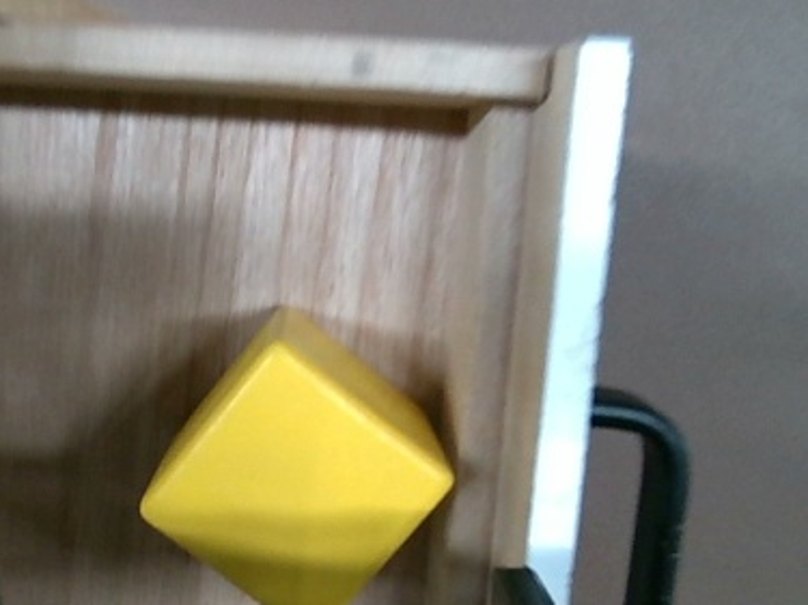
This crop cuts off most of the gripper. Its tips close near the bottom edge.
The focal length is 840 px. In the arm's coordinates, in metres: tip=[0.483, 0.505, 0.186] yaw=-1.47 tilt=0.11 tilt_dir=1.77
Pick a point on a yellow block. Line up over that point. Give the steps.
Yellow block: at (298, 472)
Spot straight below the gripper: (255, 563)
Error right in the picture ~ 0.009 m
Error up in the picture ~ 0.020 m
Picture right, in the arm's axes = (cos(yaw), sin(yaw)) = (cos(-1.47), sin(-1.47)) = (0.101, -0.995)
Picture up, in the arm's axes = (-sin(yaw), cos(yaw)) = (0.995, 0.101)
Move = error right * picture right + error up * picture up = 0.009 * (0.101, -0.995) + 0.020 * (0.995, 0.101) = (0.021, -0.007) m
Goal = tip + move = (0.483, 0.505) + (0.021, -0.007) = (0.504, 0.498) m
Length of the move = sqrt(0.021**2 + (-0.007)**2) = 0.022 m
Lined up before the move (within 0.02 m)? 0.022 >= 0.02, so no
